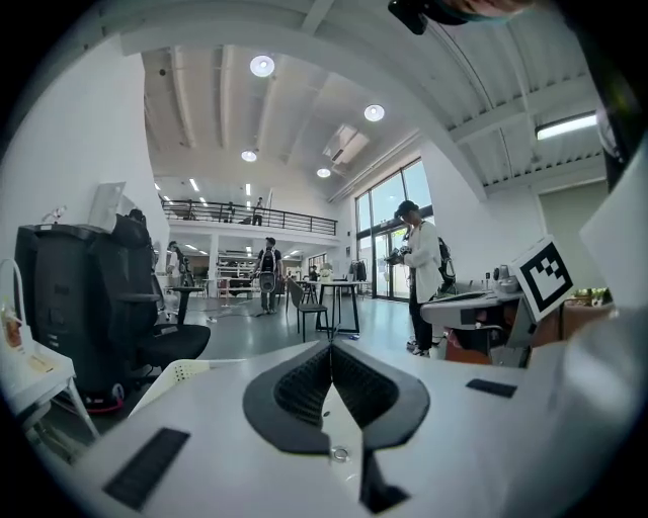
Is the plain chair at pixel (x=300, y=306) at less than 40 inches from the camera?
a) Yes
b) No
b
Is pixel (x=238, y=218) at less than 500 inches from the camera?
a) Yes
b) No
a
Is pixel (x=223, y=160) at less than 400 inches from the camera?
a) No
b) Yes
b
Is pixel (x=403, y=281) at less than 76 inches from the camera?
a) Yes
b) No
b
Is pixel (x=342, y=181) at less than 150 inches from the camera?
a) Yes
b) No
b
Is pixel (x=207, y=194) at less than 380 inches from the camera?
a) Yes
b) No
a
